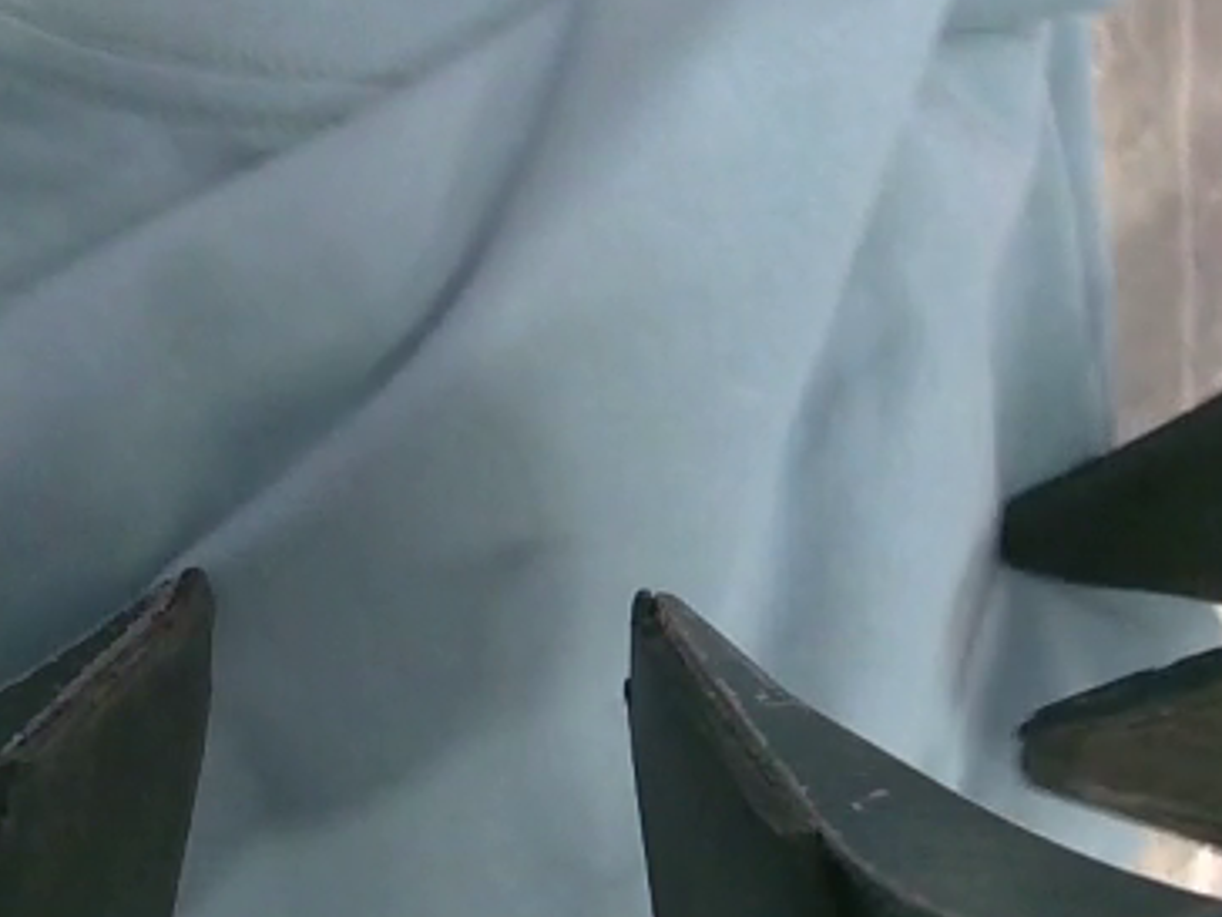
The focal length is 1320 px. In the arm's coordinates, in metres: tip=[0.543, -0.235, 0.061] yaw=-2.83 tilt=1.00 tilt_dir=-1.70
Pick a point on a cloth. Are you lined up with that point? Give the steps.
Cloth: pixel (424, 290)
Going straight down, the gripper lands at: (334, 595)
Gap right in the picture ~ 0.013 m
Gap up in the picture ~ 0.039 m
Picture right, in the arm's axes = (cos(yaw), sin(yaw)) = (cos(-2.83), sin(-2.83)) = (-0.952, -0.307)
Picture up, in the arm's axes = (-sin(yaw), cos(yaw)) = (0.307, -0.952)
Move = gap right * picture right + gap up * picture up = 0.013 * (-0.952, -0.307) + 0.039 * (0.307, -0.952) = (0.000, -0.041) m
Target = tip + move = (0.543, -0.235) + (0.000, -0.041) = (0.543, -0.276) m
Length of the move = sqrt(0.000**2 + (-0.041)**2) = 0.041 m
Lined up (within 0.02 m)? 0.041 >= 0.02, so no
